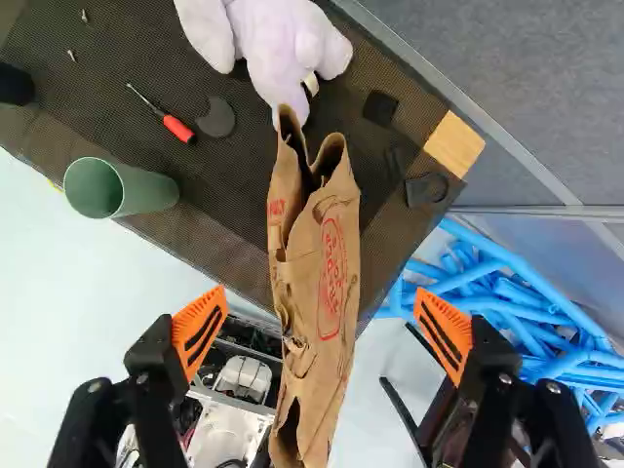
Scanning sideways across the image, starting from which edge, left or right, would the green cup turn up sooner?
Left.
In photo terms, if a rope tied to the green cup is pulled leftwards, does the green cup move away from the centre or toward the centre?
Away from the centre.
